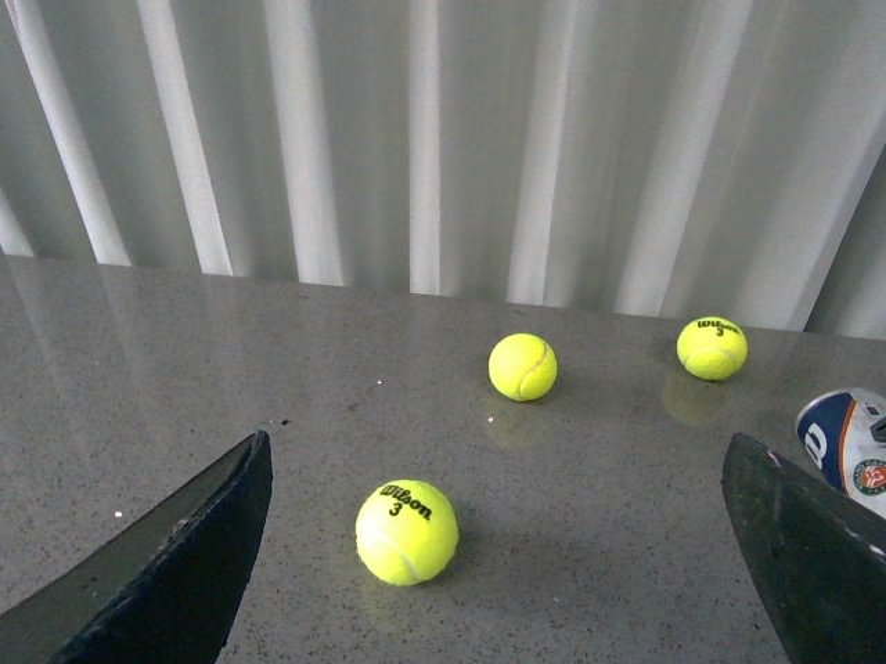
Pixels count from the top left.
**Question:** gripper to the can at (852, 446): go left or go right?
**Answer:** Right, as far as I can tell.

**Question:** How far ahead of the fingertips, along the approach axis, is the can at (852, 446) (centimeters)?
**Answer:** 23.6 centimeters from the fingertips.

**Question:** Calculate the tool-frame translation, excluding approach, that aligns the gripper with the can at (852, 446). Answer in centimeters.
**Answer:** It's 29.7 centimeters to the right and 20.3 centimeters down in the gripper's frame.

